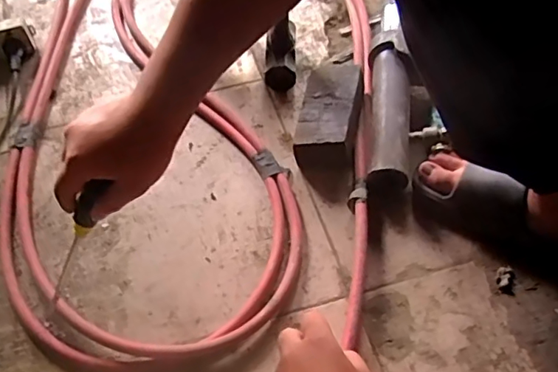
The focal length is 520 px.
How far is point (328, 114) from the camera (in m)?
0.693
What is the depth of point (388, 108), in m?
0.697
